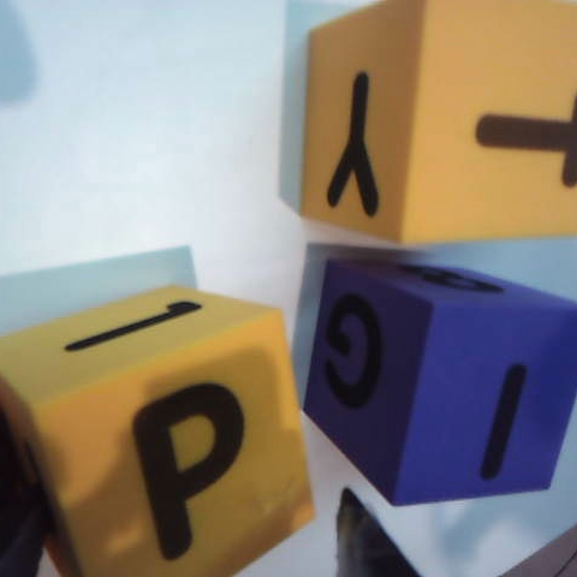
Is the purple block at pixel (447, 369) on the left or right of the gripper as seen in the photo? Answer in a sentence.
The purple block at pixel (447, 369) is positioned to the gripper's right.
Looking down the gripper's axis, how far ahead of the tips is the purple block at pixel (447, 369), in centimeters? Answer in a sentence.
Looking down the gripper's axis, the fingertips are behind the purple block at pixel (447, 369) by 3.5 cm.
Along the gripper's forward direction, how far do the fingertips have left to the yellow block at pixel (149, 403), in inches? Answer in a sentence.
The approach depth from the fingertips to the yellow block at pixel (149, 403) is about 0.4 in.
